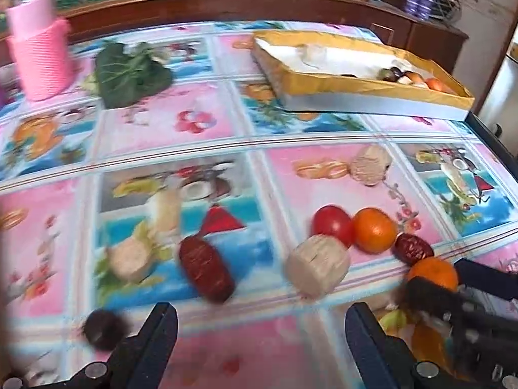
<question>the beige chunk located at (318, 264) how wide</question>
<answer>3.9 cm</answer>
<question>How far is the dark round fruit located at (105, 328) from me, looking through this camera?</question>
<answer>14.8 cm</answer>
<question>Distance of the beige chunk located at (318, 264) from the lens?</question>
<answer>17.3 cm</answer>
